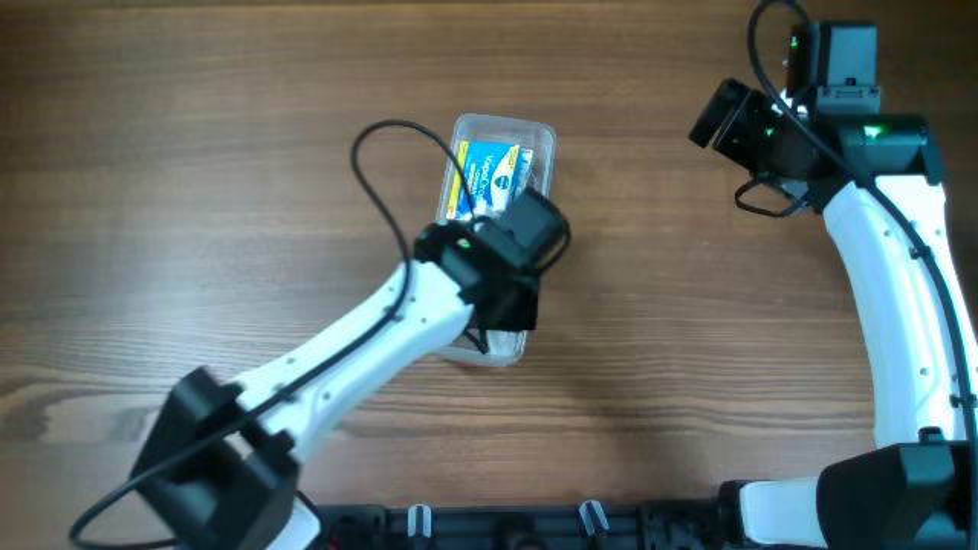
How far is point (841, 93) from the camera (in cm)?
53.1
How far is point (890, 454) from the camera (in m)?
0.404
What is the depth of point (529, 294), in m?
0.717
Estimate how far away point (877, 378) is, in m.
0.456
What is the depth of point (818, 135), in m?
0.499
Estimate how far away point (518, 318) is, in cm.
71.5
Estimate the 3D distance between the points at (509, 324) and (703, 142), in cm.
26.4
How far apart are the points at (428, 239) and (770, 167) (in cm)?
31.6
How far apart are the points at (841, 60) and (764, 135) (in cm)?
11.0
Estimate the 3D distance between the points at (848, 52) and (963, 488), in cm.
31.5
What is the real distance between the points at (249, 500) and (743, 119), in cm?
53.1
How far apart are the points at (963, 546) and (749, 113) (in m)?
0.392
